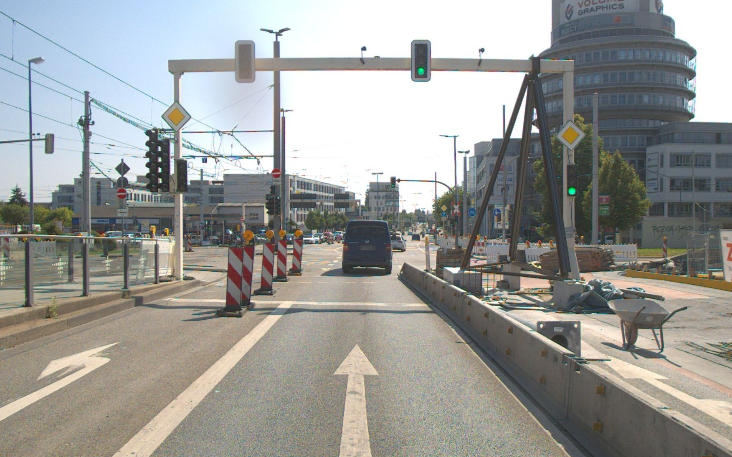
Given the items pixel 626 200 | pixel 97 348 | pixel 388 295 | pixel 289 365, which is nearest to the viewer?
pixel 289 365

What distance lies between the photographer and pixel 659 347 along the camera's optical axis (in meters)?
9.81

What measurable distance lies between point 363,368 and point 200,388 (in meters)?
1.91

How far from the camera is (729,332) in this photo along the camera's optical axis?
35.7 feet

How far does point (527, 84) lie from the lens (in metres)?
18.4

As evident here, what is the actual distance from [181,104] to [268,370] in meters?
12.6

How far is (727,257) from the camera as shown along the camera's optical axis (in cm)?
2245

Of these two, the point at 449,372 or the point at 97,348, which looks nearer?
the point at 449,372

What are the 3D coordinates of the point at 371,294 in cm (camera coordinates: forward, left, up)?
(1647, -12, -155)

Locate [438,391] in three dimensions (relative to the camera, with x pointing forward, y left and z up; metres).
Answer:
(6.63, -0.72, -1.53)

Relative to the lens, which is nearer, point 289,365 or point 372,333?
point 289,365

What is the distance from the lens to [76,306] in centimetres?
1112

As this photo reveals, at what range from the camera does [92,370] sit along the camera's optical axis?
7.35m

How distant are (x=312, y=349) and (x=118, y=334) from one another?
3140mm

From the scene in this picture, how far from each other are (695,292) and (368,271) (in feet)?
39.4

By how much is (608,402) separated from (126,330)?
772 cm

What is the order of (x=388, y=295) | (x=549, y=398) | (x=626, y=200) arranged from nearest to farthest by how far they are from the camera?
1. (x=549, y=398)
2. (x=388, y=295)
3. (x=626, y=200)

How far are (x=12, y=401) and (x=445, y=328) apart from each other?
6.61 m

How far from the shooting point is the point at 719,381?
747cm

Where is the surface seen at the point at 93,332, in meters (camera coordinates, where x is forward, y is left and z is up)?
(9.99, 4.02, -1.47)

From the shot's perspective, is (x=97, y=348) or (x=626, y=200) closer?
(x=97, y=348)

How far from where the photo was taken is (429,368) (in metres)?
7.65

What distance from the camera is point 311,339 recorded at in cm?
965
